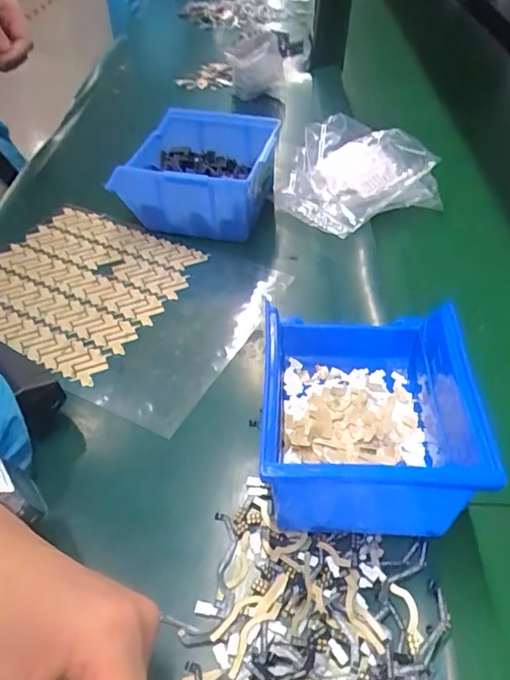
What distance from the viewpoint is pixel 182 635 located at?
250 mm

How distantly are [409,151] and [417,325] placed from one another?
10.15 inches

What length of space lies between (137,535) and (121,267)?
235 mm

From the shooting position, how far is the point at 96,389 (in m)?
0.360

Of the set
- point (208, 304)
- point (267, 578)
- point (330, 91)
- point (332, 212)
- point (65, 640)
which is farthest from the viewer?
point (330, 91)

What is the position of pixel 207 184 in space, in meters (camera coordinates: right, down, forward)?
(-0.038, -0.126, 0.426)

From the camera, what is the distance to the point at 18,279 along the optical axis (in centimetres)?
44.0

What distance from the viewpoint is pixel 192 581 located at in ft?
0.884

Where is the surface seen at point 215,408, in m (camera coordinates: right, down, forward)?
(-0.026, 0.045, 0.349)

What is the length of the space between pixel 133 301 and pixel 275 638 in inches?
10.37

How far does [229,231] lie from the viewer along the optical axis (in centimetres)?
46.9

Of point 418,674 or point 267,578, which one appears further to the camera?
point 267,578

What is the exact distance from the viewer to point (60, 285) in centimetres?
43.4

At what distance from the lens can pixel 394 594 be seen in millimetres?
261

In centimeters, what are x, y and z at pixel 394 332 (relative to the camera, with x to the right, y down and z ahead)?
(9.1, -0.5, 34.3)

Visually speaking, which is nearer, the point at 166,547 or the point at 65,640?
the point at 65,640

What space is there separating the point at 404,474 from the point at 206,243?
11.77 inches

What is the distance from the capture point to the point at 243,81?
26.13 inches

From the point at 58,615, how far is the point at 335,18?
0.851m

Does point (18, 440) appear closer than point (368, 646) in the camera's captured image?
No

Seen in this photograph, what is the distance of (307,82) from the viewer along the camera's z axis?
75.0cm

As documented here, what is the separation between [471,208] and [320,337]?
31.9 cm

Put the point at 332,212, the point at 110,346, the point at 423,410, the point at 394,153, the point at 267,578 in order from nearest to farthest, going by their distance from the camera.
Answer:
1. the point at 267,578
2. the point at 423,410
3. the point at 110,346
4. the point at 332,212
5. the point at 394,153
